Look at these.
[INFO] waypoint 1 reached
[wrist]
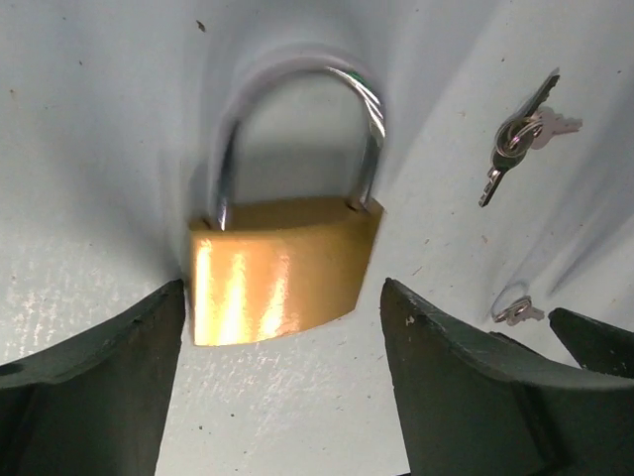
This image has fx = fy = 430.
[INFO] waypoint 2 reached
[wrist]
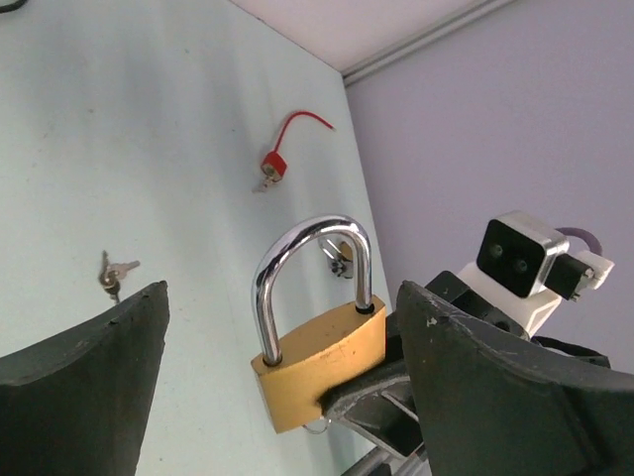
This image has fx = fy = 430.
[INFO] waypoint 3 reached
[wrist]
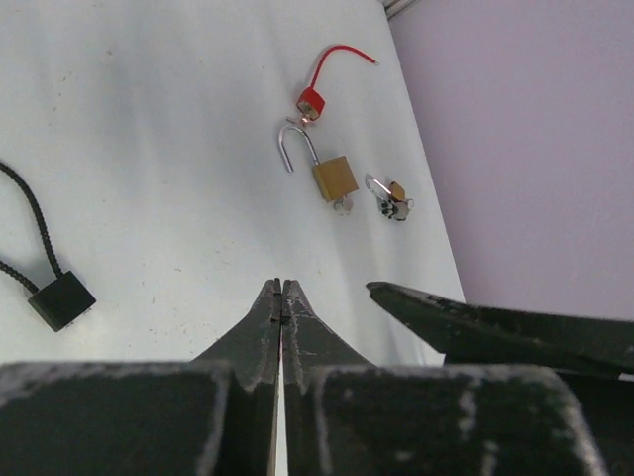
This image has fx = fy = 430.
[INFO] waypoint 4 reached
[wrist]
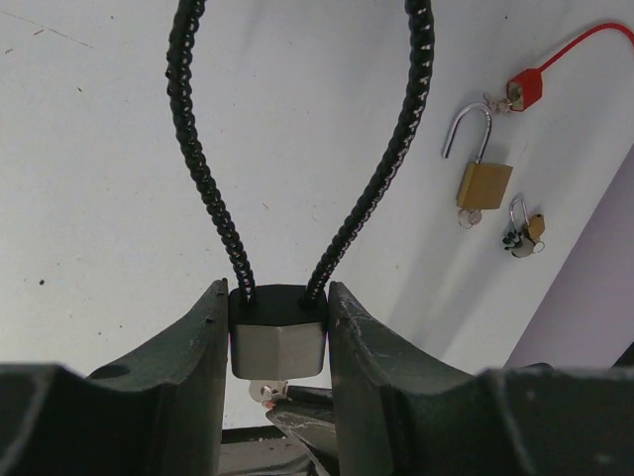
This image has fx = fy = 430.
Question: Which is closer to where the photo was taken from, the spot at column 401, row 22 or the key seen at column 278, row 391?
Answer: the key seen at column 278, row 391

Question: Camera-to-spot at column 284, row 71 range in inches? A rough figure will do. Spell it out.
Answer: twelve inches

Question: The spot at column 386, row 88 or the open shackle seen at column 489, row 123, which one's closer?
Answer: the spot at column 386, row 88

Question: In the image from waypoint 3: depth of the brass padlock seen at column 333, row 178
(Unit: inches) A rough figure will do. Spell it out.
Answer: twenty-two inches

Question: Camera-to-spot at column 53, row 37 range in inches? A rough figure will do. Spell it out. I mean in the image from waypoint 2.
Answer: fifteen inches

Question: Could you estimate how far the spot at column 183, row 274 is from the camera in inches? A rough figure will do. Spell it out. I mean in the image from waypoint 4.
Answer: thirteen inches

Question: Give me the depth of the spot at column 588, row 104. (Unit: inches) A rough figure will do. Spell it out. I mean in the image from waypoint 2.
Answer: twenty-eight inches

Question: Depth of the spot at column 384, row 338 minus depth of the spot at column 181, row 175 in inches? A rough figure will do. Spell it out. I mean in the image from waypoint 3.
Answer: seven inches

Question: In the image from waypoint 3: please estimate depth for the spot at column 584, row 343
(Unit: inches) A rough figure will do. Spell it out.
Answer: seven inches

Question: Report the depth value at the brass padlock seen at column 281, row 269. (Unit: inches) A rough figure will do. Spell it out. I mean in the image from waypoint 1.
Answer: five inches

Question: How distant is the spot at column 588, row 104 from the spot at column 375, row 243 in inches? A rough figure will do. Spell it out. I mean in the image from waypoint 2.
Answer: seventeen inches

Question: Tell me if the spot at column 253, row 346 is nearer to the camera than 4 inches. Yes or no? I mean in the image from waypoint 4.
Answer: no

